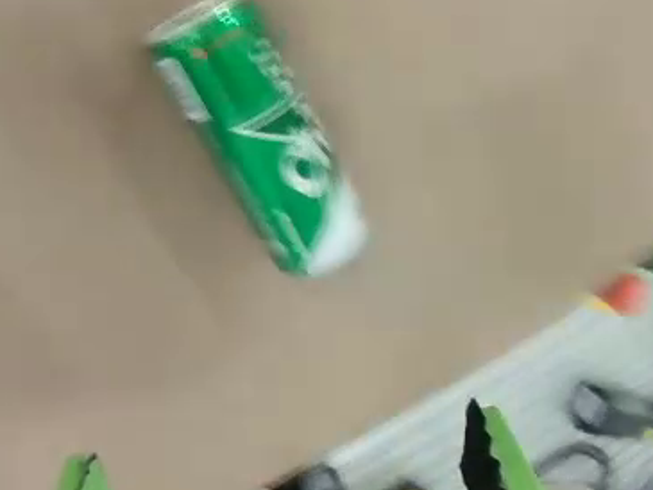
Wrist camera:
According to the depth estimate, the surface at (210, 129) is 274 mm from the camera.
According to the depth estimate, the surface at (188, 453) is 385 mm from the camera.
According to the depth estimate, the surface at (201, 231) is 334 mm from the camera.
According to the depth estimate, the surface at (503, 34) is 346 mm from the camera.
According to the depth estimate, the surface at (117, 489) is 380 mm from the camera.
